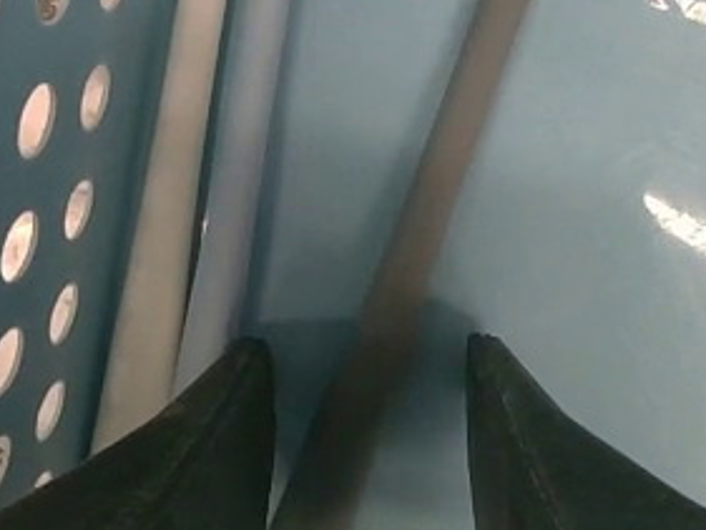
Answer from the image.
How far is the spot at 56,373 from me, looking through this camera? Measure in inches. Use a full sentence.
The camera is separated from the spot at 56,373 by 5.4 inches.
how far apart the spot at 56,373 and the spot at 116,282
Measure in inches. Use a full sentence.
The segment joining the spot at 56,373 and the spot at 116,282 has a length of 0.7 inches.
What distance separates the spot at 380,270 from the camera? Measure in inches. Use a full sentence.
The spot at 380,270 lies at roughly 5.8 inches from the camera.
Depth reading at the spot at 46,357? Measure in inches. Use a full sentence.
The spot at 46,357 has a depth from the camera of 5.1 inches.
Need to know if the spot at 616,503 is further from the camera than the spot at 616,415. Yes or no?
no
